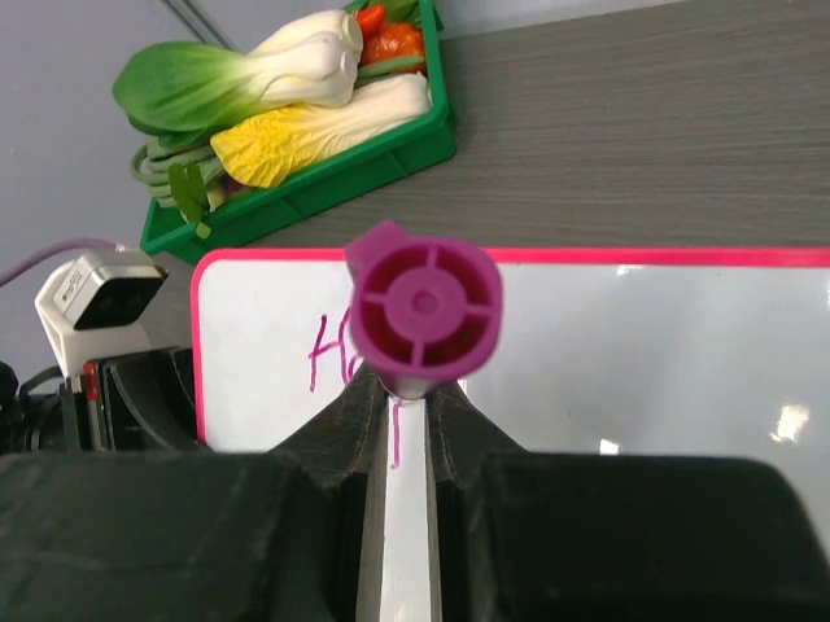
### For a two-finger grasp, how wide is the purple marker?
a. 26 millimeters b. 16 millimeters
b. 16 millimeters

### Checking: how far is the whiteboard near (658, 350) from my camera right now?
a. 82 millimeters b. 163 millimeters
b. 163 millimeters

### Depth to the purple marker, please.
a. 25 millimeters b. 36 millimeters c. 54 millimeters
c. 54 millimeters

